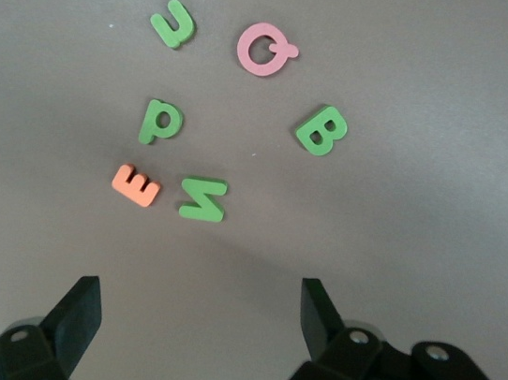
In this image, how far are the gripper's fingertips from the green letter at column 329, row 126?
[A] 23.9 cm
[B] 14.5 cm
B
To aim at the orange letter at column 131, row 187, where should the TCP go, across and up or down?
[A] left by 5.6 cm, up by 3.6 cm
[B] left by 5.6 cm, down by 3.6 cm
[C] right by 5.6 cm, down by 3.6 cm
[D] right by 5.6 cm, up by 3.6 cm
A
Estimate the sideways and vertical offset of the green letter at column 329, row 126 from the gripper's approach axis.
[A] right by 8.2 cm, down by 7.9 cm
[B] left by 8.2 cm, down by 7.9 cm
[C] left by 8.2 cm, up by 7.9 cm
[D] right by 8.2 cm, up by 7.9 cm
D
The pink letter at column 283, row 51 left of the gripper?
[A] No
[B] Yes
A
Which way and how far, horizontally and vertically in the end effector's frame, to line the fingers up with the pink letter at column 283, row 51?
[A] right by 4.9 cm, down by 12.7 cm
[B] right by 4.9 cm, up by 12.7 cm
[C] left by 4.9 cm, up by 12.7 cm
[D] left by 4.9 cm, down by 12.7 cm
B
